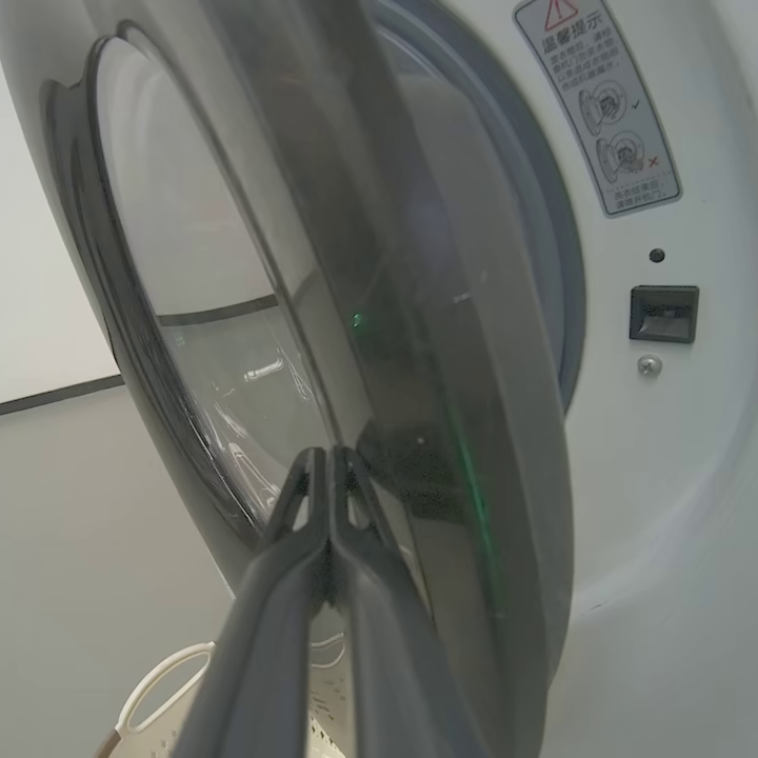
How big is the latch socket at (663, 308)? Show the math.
True span ≈ 2.1 cm
Endpoints: (663, 343), (664, 287)
Apparent span = sqrt((664 - 663)^2 + (343 - 287)^2) = 56 px
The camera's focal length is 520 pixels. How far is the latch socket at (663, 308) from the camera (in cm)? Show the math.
Depth = focal length * true span / apparent span = 520 * 2.1 / 56 = 19.5 cm
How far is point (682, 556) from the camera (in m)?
0.208
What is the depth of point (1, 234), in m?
1.398
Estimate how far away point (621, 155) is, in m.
0.175
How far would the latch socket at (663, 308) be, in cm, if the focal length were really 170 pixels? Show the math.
Depth = focal length * true span / apparent span = 170 * 2.1 / 56 = 6.4 cm
